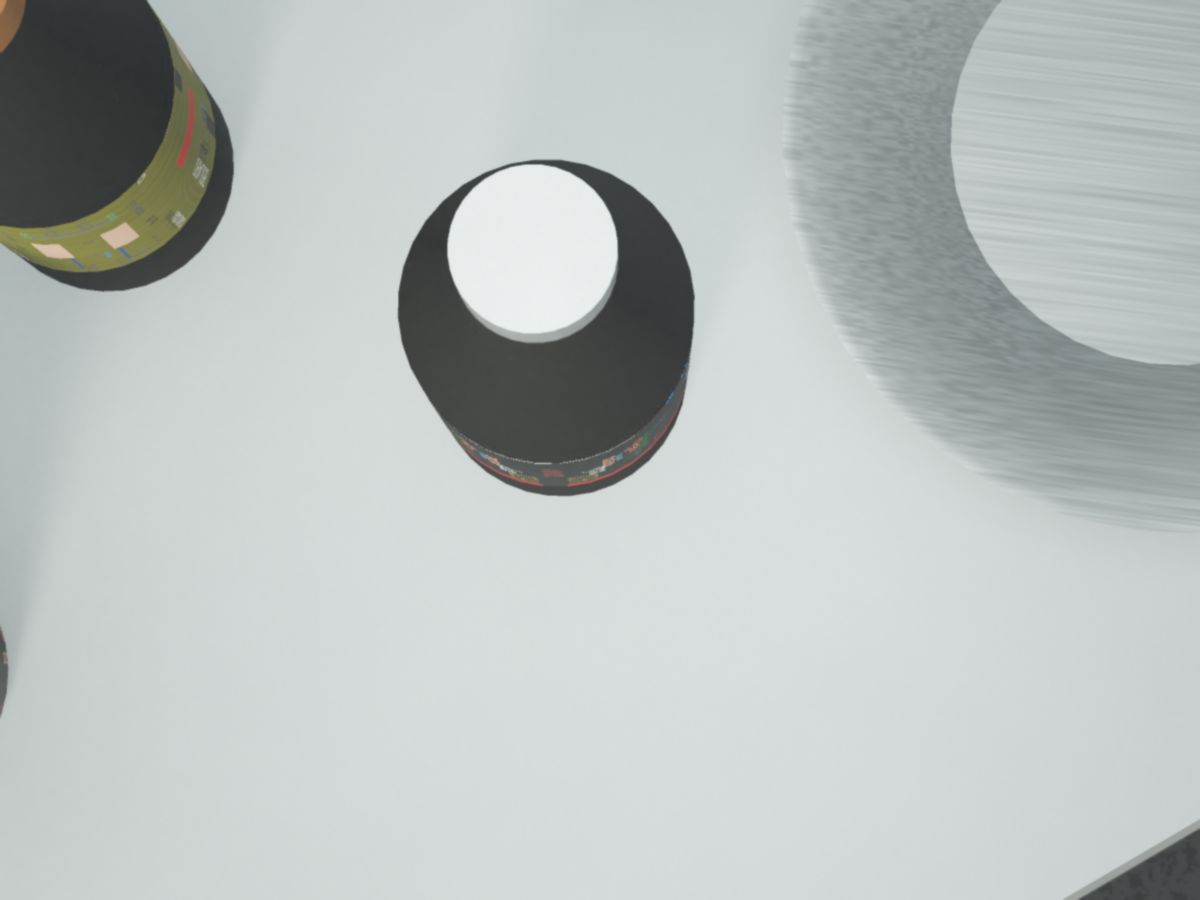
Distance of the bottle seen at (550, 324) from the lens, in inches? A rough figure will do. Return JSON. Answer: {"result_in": 26}
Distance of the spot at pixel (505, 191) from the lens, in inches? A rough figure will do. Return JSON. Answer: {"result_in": 26}
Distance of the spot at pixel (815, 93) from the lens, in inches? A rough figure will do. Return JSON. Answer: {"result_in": 35}
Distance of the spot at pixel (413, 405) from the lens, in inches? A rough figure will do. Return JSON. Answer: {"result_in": 36}
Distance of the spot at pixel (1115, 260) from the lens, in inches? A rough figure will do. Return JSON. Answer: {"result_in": 35}
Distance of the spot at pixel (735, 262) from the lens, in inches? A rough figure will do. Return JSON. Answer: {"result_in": 36}
